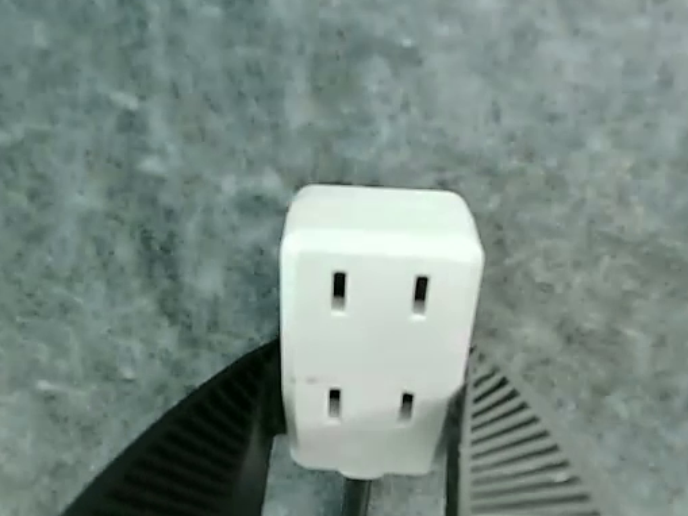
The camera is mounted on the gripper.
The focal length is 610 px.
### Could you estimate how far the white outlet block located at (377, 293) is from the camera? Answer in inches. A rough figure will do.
around 4in

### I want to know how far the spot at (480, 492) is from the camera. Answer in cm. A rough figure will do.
around 8cm

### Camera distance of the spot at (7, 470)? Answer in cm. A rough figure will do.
around 14cm

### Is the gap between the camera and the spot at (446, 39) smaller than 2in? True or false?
false

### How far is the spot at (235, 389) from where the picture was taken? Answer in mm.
around 106mm

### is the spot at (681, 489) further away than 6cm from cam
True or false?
true

